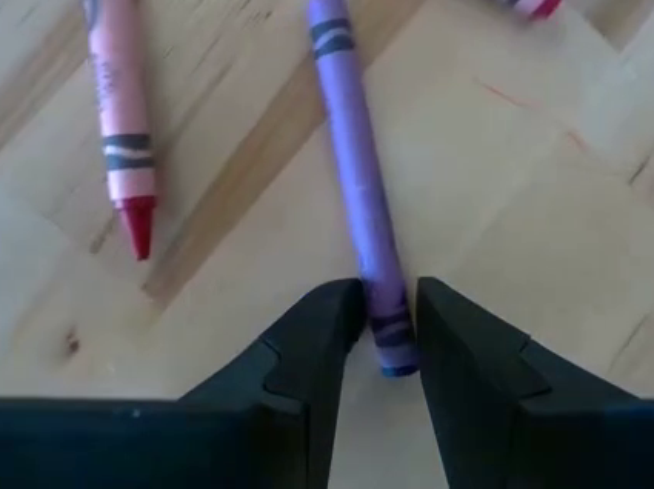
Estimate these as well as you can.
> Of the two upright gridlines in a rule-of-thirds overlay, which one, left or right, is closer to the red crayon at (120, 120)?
left
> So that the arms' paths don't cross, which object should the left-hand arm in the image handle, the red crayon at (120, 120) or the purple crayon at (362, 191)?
the red crayon
